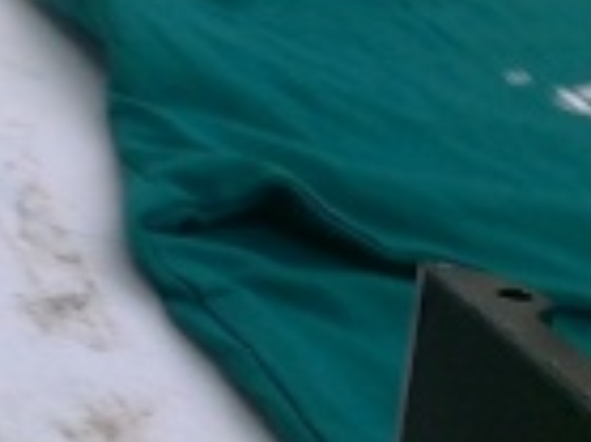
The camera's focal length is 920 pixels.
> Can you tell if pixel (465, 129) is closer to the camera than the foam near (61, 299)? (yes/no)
no
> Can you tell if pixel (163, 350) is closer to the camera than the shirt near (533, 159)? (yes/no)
yes
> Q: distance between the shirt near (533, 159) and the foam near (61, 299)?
About 161 mm.
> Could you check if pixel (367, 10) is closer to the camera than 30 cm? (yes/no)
no
